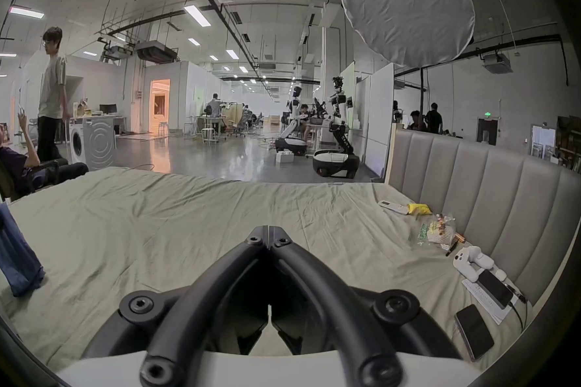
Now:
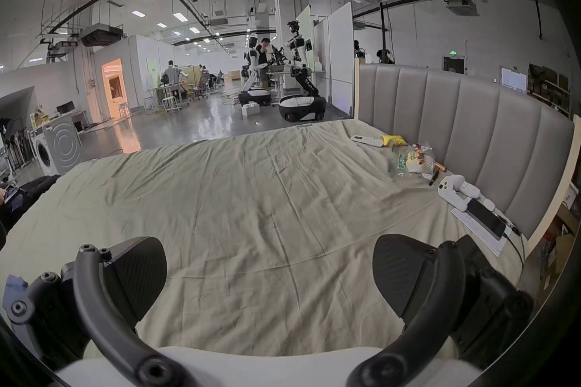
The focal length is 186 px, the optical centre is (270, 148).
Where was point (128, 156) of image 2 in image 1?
[162, 175]
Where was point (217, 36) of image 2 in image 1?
[263, 79]
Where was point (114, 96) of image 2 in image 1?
[156, 112]
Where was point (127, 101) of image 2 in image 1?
[168, 121]
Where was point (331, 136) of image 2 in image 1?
[360, 198]
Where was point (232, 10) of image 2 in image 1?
[281, 56]
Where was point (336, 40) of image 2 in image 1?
[376, 100]
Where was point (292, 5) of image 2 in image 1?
[337, 58]
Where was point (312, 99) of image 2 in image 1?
[346, 156]
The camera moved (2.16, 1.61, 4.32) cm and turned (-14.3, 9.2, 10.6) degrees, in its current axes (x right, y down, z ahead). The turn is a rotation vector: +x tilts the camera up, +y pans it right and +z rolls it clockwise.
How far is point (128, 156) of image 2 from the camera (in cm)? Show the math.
Match in image 1: (162, 175)
Lens distortion: too large to triangulate
Depth by eye ≈ 84.1 cm
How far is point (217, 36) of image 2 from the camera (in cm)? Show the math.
Match in image 1: (263, 79)
Lens distortion: too large to triangulate
Depth by eye ≈ 602.4 cm
